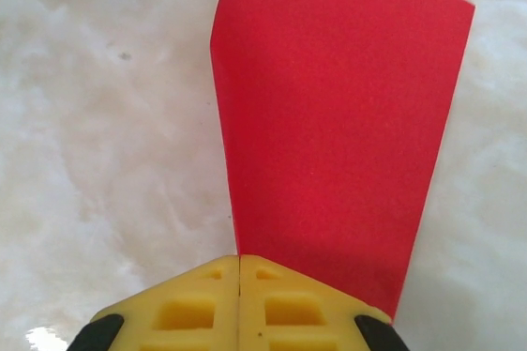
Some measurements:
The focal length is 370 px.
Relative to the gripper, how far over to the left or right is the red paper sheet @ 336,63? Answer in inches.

1.4 inches to the right

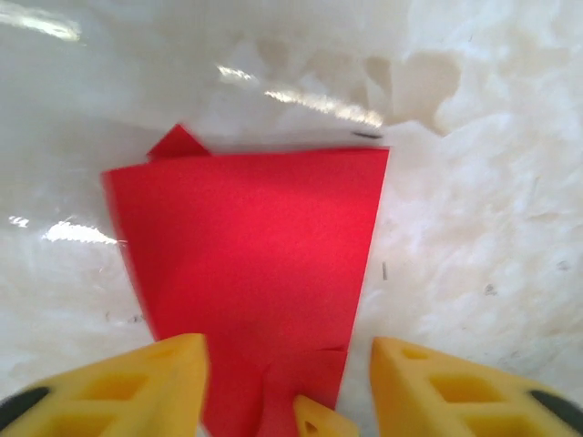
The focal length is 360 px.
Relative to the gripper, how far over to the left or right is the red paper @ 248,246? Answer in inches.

0.6 inches to the left

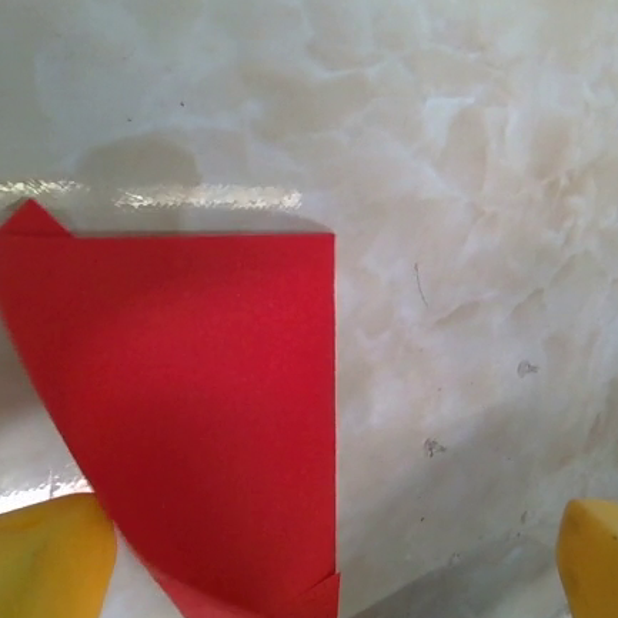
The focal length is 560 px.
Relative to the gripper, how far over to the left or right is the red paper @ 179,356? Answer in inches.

1.4 inches to the left

